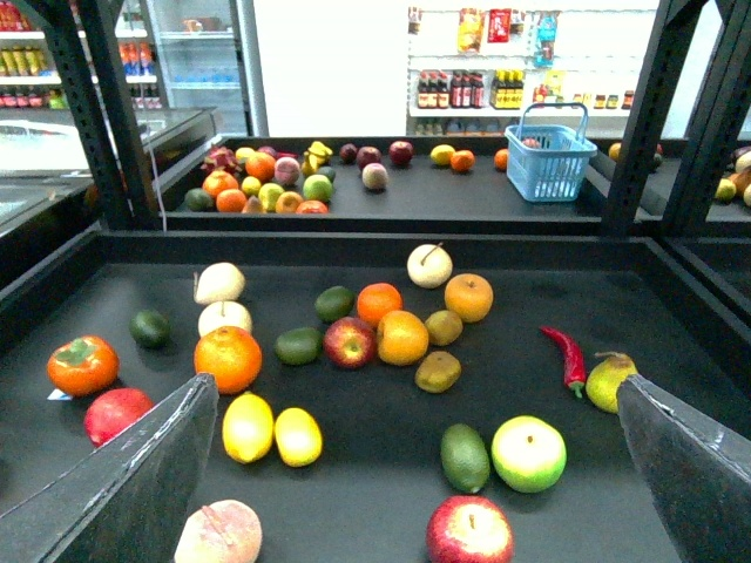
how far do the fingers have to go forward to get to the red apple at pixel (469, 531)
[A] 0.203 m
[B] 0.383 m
[A]

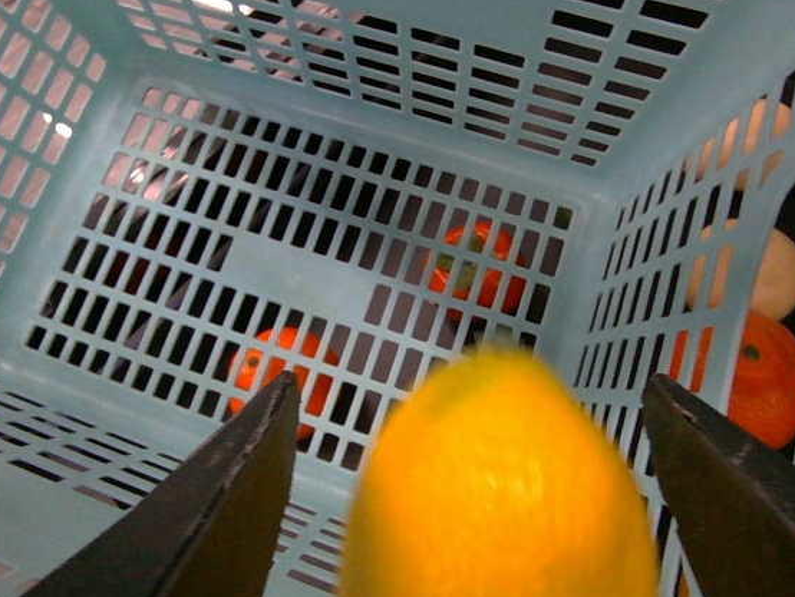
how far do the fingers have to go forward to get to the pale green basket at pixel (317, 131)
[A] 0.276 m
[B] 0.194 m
[A]

